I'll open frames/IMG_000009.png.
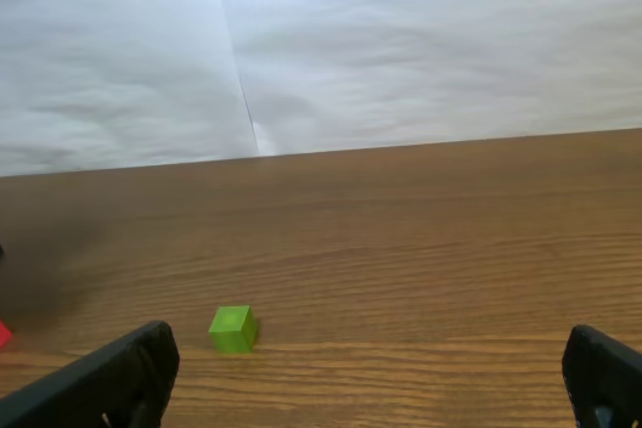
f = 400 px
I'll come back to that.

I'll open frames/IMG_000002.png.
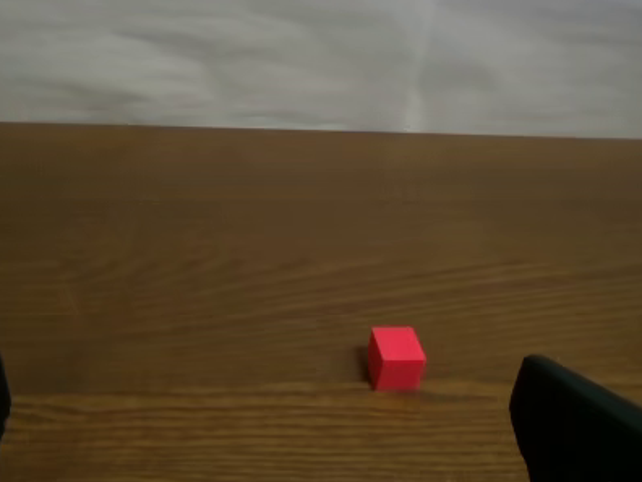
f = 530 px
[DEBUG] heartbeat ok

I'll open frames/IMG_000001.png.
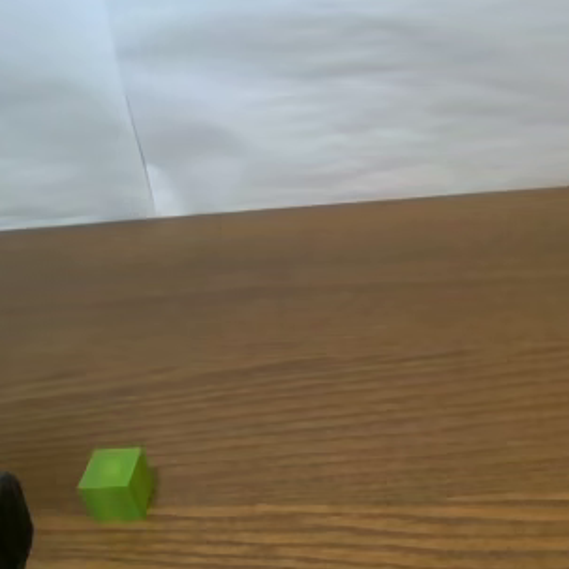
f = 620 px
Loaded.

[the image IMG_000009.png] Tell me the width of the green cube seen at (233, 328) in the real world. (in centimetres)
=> 3.6 centimetres
